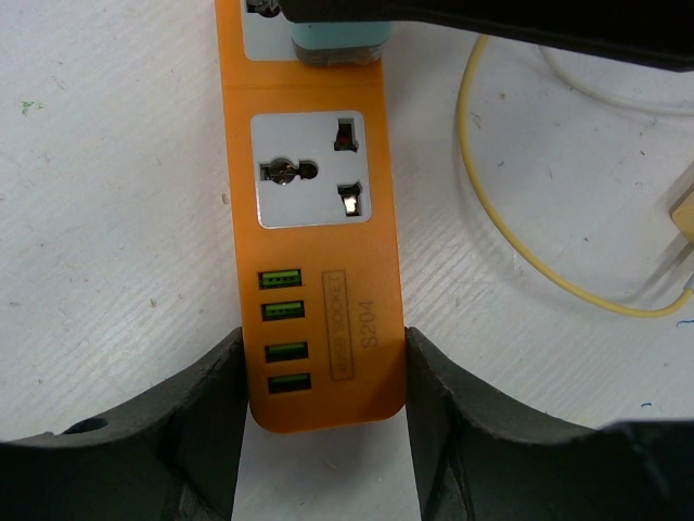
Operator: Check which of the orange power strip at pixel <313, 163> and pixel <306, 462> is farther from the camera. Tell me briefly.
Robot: Pixel <306, 462> sits farther back.
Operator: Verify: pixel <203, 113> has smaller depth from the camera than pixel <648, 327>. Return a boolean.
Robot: True
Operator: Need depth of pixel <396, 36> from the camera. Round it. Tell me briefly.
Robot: It's roughly 0.16 metres from the lens.
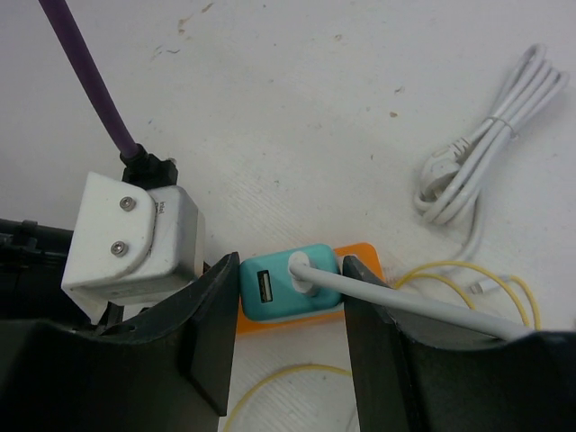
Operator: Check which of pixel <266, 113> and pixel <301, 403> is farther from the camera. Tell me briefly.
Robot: Pixel <266, 113> sits farther back.
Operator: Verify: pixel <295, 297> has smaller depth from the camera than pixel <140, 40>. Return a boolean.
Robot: True
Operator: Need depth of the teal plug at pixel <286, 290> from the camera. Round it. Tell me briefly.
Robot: It's roughly 0.13 metres from the lens.
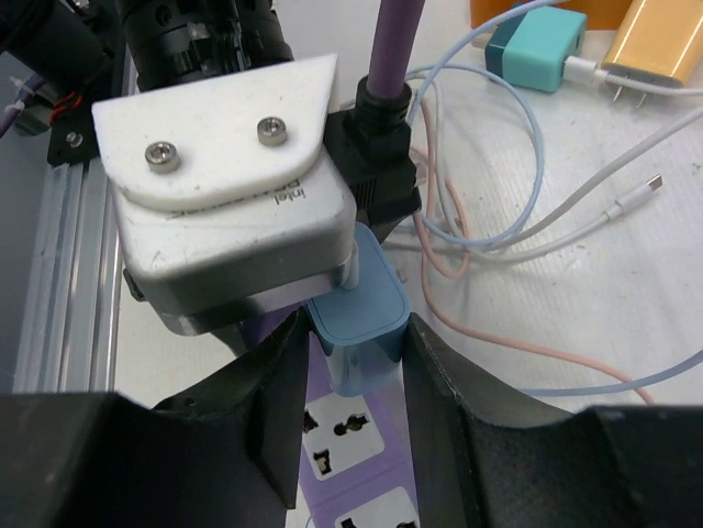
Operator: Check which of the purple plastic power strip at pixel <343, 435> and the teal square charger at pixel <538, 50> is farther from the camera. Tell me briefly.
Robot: The teal square charger sits farther back.
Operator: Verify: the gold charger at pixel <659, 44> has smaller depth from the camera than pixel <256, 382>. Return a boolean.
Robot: False
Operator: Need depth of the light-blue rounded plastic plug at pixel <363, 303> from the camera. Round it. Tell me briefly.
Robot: It's roughly 0.13 metres from the lens.
